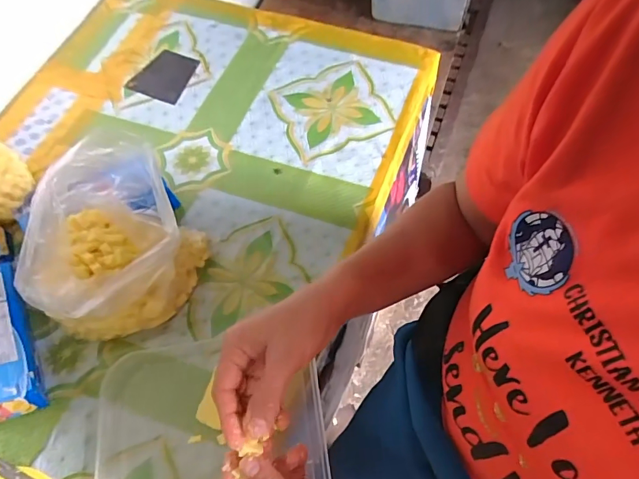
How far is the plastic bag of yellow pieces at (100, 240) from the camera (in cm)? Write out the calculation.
Edge pixels: (106, 139), (106, 341)
Physical size: about 22.6 cm
Apparent size = 341 - 139 = 202 px
Focal length: about 420 px
Depth = focal length * physical size / apparent size = 420 * 22.6 / 202 = 47.0 cm
